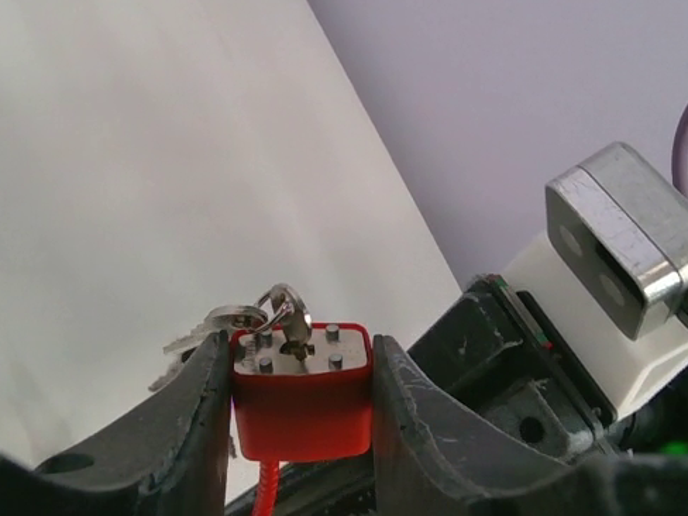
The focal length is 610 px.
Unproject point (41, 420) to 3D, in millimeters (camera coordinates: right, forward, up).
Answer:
(-157, 303, -84)

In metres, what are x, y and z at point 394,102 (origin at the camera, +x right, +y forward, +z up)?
(0.064, 0.797, 0.202)

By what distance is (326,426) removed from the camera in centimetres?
13.3

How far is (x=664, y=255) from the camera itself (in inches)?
5.77

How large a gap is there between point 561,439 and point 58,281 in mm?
290

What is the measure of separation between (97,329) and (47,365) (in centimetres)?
4.0

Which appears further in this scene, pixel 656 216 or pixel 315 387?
pixel 656 216

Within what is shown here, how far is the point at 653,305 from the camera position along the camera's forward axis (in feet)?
0.489

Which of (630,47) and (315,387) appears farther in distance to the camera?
(630,47)

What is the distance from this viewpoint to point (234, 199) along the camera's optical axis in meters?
0.500

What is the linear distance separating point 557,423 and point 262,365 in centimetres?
9.0

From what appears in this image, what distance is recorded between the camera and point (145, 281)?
0.394m

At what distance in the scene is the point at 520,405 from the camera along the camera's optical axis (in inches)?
6.90

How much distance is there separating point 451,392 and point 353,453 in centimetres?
6.0

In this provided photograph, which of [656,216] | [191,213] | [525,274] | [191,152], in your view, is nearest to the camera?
[656,216]

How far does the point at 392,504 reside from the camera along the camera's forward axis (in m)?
0.107

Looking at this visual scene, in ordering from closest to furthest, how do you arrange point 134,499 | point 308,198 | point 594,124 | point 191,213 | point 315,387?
point 134,499 < point 315,387 < point 191,213 < point 308,198 < point 594,124

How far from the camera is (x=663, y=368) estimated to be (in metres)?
0.171

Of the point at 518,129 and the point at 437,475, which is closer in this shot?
the point at 437,475

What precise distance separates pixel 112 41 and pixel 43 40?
0.206 ft

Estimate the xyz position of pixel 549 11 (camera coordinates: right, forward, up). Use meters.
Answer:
(0.226, 0.687, 0.272)

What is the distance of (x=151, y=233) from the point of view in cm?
41.6

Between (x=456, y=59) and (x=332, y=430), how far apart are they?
689 mm
